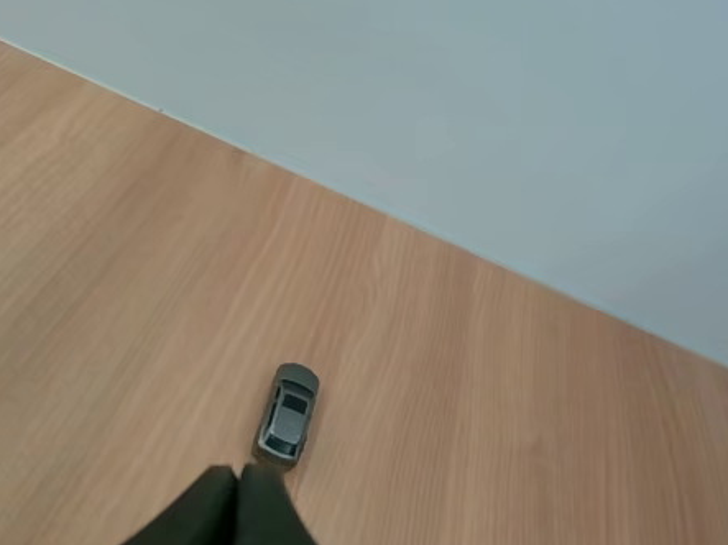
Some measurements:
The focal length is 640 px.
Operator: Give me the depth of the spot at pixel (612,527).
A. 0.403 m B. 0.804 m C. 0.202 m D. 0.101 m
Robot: A. 0.403 m
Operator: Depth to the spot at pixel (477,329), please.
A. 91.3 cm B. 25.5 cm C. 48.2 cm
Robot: C. 48.2 cm
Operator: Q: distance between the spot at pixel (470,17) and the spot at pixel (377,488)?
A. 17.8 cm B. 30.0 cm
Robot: B. 30.0 cm
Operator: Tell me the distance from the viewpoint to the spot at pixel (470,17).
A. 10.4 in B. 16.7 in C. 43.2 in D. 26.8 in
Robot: B. 16.7 in
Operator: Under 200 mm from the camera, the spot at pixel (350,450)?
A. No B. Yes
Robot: A. No
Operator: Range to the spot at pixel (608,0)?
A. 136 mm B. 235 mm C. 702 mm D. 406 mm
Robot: D. 406 mm
